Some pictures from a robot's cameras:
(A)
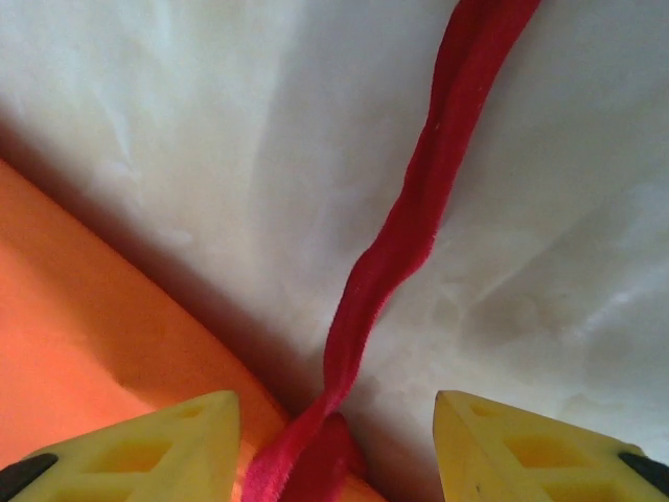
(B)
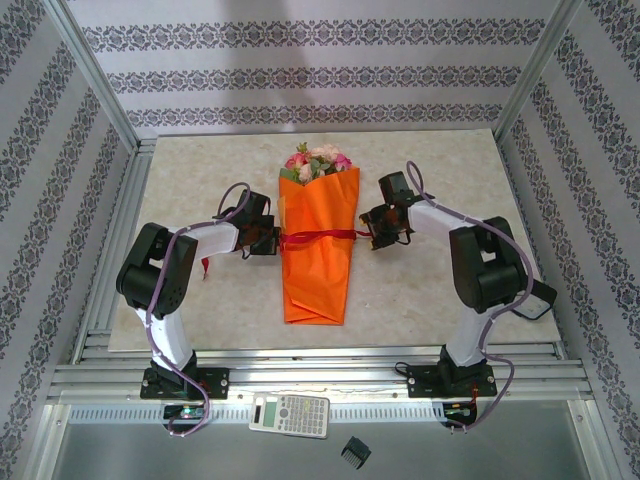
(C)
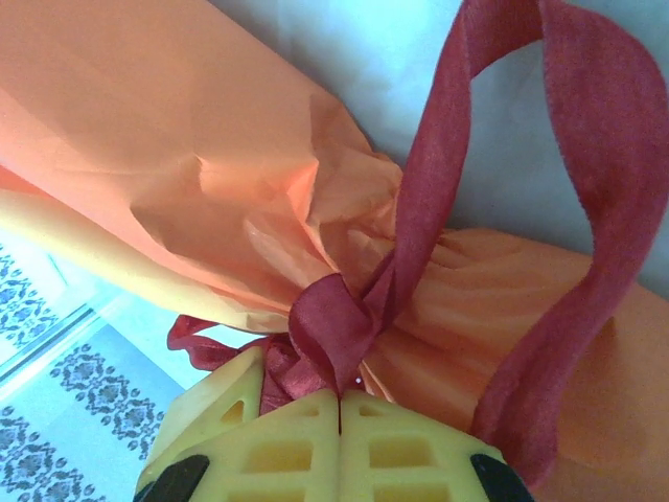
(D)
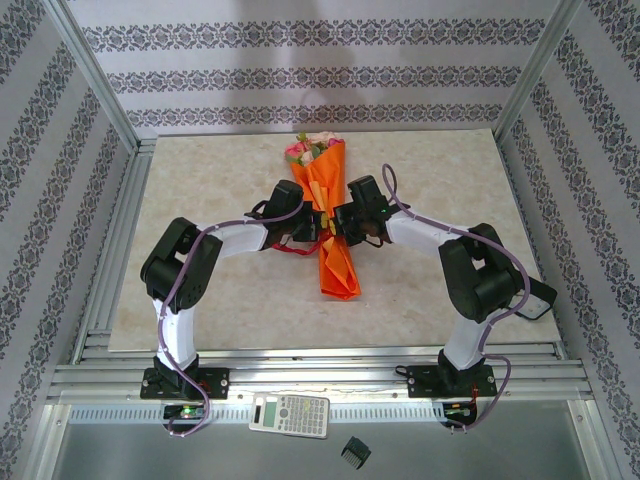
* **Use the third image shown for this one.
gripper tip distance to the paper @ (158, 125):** 0.075 m
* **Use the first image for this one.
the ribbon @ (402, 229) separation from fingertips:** 0.044 m
